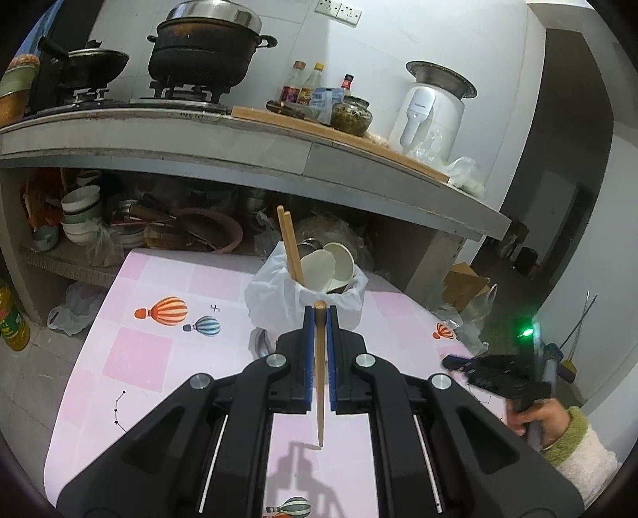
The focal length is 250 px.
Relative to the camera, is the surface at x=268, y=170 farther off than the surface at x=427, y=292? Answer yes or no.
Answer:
No.
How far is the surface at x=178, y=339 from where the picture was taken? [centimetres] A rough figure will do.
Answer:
31cm.
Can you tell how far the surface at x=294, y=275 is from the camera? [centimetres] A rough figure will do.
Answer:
26cm.
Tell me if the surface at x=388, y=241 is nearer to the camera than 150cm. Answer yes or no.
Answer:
Yes.
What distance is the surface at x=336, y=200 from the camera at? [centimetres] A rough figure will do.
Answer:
46cm.
